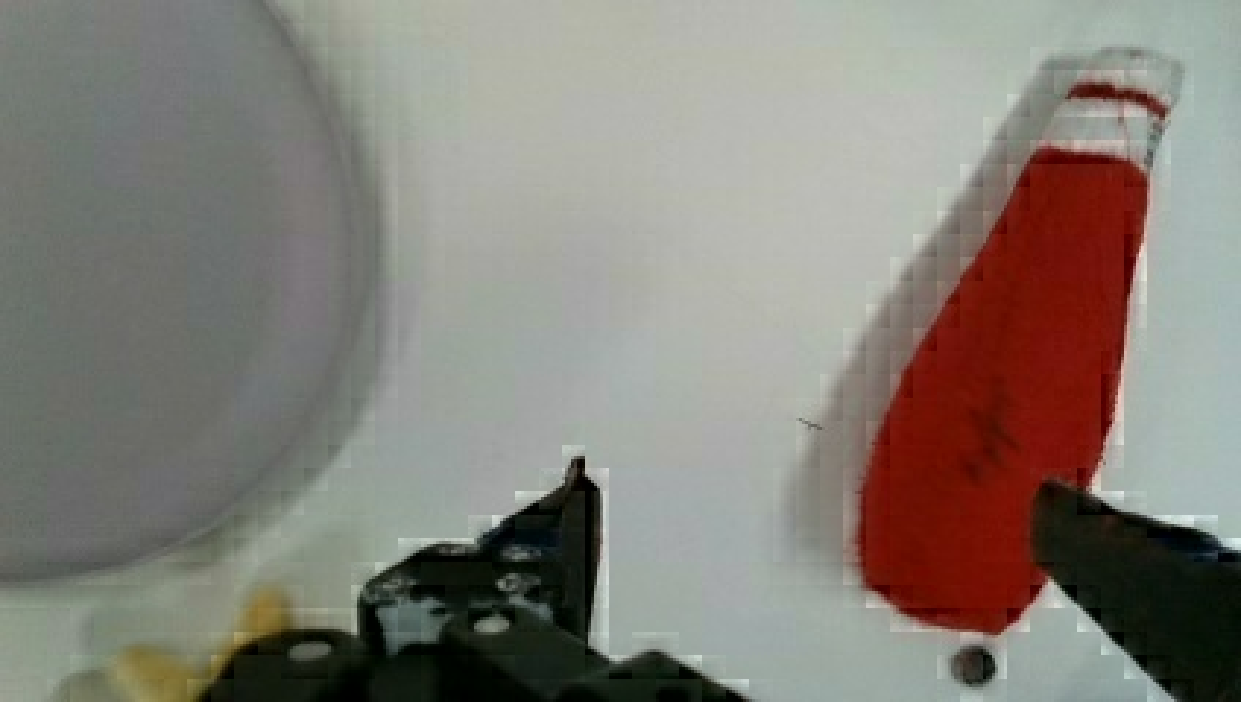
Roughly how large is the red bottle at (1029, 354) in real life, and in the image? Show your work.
Actual size ≈ 18.0 cm
Endpoints: (911, 616), (1165, 56)
Size in the image = √((1165 - 911)² + (616 - 56)²) = 615 px
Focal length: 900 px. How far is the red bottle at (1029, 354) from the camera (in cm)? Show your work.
Distance = focal length × actual size / size in the image = 900 × 18.0 / 615 = 26.3 cm
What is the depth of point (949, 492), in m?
0.26
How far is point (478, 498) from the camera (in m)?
0.28
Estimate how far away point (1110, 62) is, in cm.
26.7
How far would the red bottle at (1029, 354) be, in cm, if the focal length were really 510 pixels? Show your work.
Distance = focal length × actual size / size in the image = 510 × 18.0 / 615 = 14.9 cm
